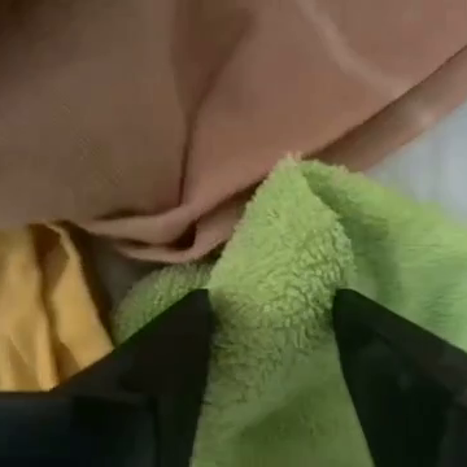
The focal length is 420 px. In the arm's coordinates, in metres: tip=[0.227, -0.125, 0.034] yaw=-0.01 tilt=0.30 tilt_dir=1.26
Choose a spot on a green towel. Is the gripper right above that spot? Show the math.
Green towel: pixel (280, 311)
Going straight down, the gripper lands at: (278, 310)
Gap right in the picture ~ -0.002 m
Gap up in the picture ~ 0.003 m
Picture right, in the arm's axes = (cos(yaw), sin(yaw)) = (cos(-0.01), sin(-0.01)) = (1.000, -0.010)
Picture up, in the arm's axes = (-sin(yaw), cos(yaw)) = (0.010, 1.000)
Move = gap right * picture right + gap up * picture up = -0.002 * (1.000, -0.010) + 0.003 * (0.010, 1.000) = (-0.002, 0.003) m
Goal = tip + move = (0.227, -0.125) + (-0.002, 0.003) = (0.225, -0.122) m
Distance to move = sqrt((-0.002)**2 + 0.003**2) = 0.004 m
Lined up (within 0.02 m)? 0.004 < 0.02, so yes
